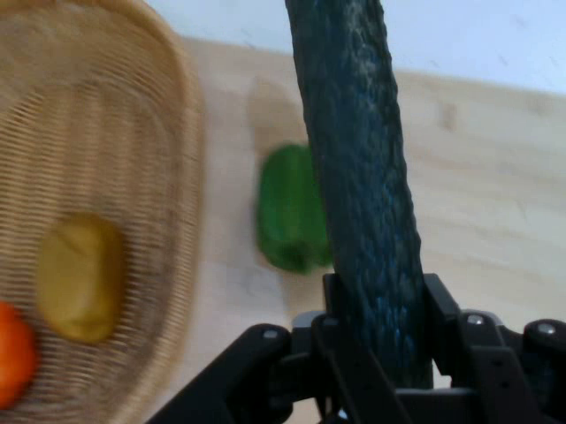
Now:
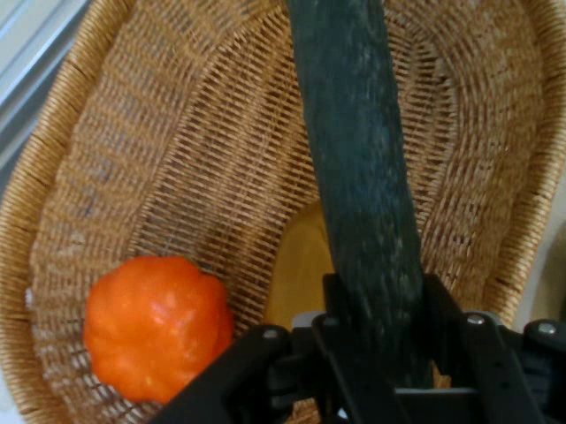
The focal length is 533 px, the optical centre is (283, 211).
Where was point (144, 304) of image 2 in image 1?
out of view
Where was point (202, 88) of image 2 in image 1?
out of view
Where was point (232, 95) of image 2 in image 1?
out of view
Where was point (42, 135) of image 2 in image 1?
out of view
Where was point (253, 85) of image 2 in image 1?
[14, 157]
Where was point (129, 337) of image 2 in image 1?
out of view
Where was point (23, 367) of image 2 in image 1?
out of view
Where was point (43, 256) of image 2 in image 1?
out of view
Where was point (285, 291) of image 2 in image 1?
[39, 285]
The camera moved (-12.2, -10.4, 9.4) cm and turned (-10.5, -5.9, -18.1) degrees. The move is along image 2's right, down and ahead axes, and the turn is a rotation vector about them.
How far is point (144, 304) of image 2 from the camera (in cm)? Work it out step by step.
In image 1: out of view, so can't triangulate
Estimated depth: about 27.1 cm
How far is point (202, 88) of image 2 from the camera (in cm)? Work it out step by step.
In image 1: out of view, so can't triangulate
Estimated depth: about 36.2 cm
